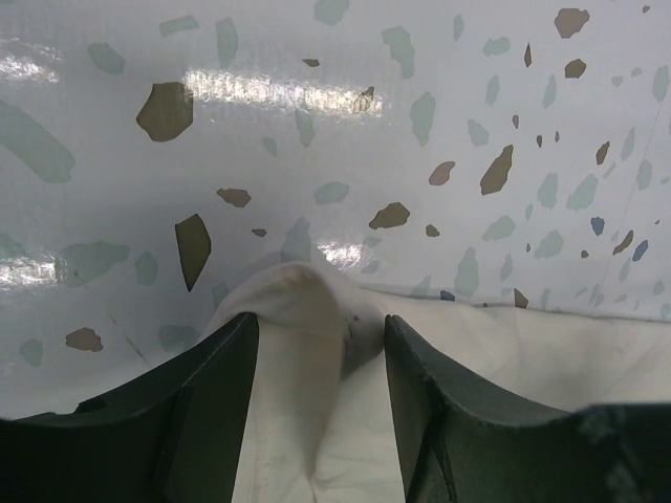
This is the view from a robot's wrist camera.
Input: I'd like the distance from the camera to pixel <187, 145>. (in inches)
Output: 5in
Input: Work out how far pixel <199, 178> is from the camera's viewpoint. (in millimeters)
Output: 133mm
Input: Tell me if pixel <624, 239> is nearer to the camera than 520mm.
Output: Yes
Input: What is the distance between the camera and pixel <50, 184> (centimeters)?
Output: 12cm
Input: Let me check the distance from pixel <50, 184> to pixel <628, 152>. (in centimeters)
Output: 27cm
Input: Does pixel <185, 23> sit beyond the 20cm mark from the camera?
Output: No
